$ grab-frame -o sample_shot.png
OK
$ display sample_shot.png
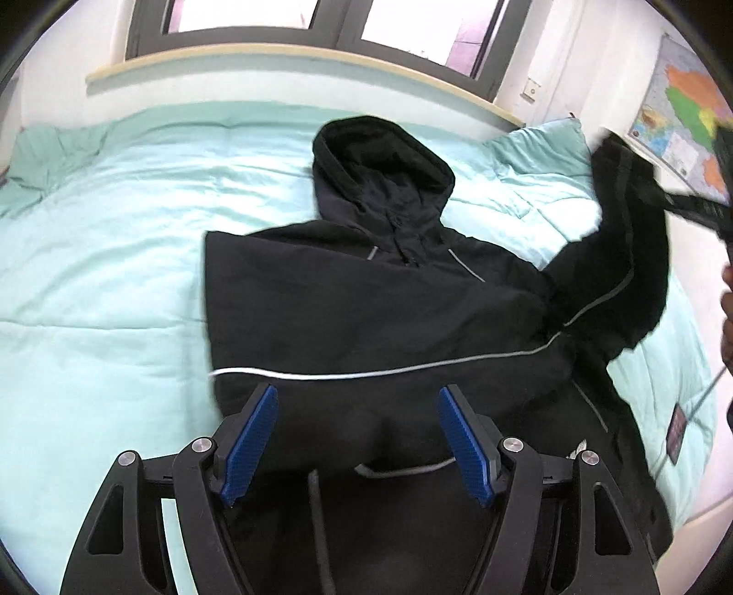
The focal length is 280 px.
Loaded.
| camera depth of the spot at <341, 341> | 9.4 inches |
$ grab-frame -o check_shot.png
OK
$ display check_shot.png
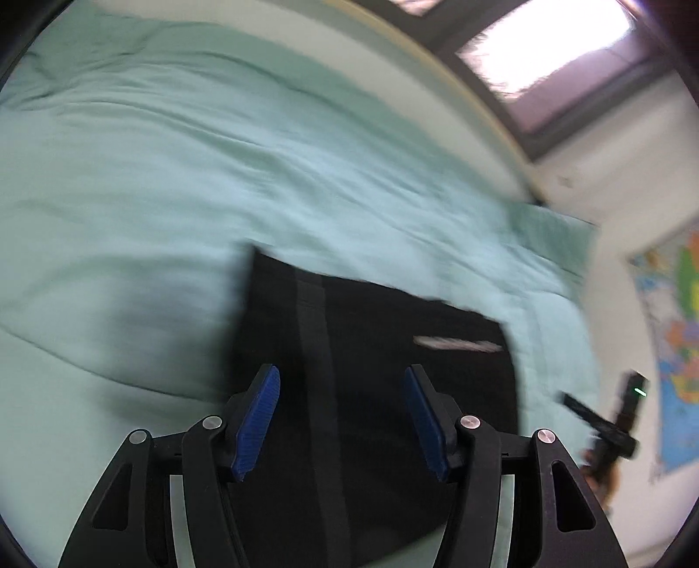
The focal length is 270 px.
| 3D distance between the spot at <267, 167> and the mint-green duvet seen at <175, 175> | 5.0 inches |
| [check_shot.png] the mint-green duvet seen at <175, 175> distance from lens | 9.5 inches |
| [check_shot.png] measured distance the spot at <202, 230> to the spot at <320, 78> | 16.7 inches |
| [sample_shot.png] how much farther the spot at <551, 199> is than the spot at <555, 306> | 9.4 inches |
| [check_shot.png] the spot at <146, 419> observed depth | 6.4 inches |
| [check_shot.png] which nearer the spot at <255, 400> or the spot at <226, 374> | the spot at <255, 400> |
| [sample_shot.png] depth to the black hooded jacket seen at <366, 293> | 10.8 inches |
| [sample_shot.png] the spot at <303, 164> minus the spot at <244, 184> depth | 3.3 inches |
